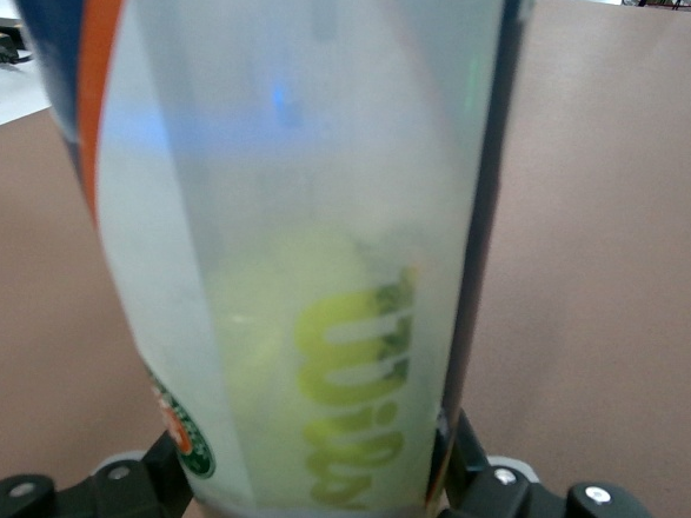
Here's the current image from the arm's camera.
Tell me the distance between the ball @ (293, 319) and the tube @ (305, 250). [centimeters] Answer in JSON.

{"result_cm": 1.3}

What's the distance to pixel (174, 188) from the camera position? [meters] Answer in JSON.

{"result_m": 0.064}

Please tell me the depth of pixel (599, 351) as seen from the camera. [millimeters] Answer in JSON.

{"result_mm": 247}

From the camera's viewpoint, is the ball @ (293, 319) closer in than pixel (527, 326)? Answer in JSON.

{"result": true}

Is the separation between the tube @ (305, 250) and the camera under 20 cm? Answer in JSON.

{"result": true}

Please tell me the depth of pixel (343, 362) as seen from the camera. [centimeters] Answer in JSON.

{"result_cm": 7.9}

